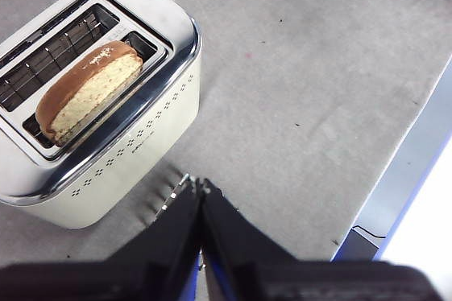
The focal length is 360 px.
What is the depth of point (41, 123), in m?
0.299
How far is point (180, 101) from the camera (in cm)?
40.5
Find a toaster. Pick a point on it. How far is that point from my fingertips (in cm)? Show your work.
Where the fingertips would meet: at (200, 191), depth ~ 13.3 cm
Toaster: at (69, 184), depth ~ 31.5 cm
Forward = object depth - fingertip depth = 31.5 - 13.3 = 18.2 cm
Right of the fingertips ~ -11.2 cm
Down from the fingertips ~ 3.1 cm
Total distance = sqrt(forward**2 + right**2 + down**2) = sqrt(18.2**2 + (-11.2)**2 + 3.1**2) = 21.6 cm
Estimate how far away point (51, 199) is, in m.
0.312
